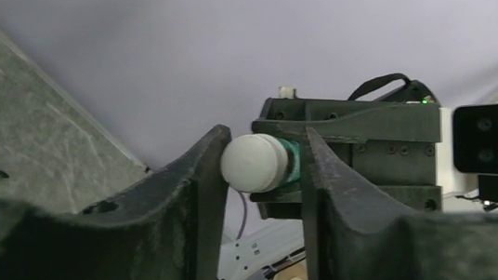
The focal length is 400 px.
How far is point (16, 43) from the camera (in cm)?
78.5
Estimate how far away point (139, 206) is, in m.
0.076
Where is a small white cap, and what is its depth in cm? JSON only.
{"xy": [254, 164], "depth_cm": 12.2}
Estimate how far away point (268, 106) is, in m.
0.228
